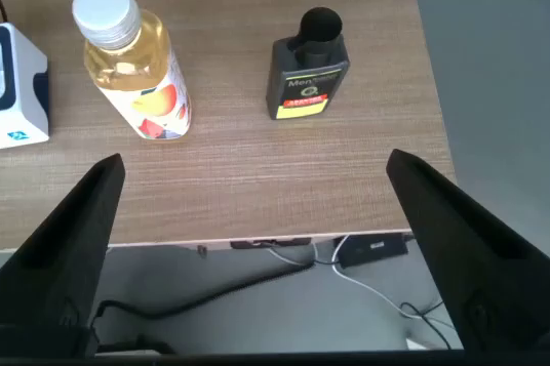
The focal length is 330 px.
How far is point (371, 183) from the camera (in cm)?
35.5
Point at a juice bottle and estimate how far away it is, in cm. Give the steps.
Location: (131, 73)
Opposite edges: (92, 79), (173, 52)
Size in the image = sqrt((173 - 92)^2 + (79 - 52)^2) = 85 px
Real size ≈ 6.2 cm
Distance from the camera = focal length * real size / size in the image = 330 * 6.2 / 85 = 24.1 cm
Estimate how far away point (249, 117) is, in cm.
37.9
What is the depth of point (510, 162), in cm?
112.4
